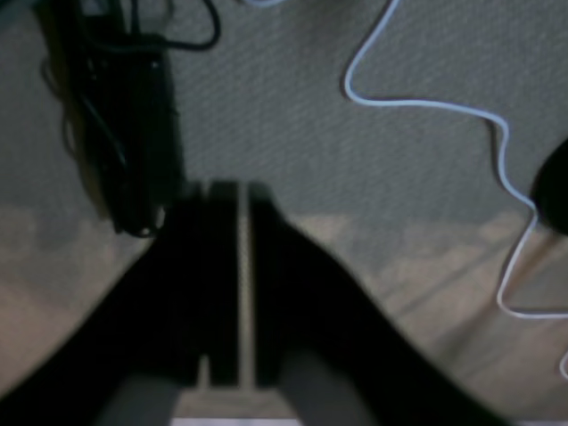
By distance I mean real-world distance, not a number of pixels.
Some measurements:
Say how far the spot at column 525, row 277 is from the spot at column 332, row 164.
41.7 cm.
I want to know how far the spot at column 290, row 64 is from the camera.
59.2 cm.
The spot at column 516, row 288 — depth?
86.3 cm.
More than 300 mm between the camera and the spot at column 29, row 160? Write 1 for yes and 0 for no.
1
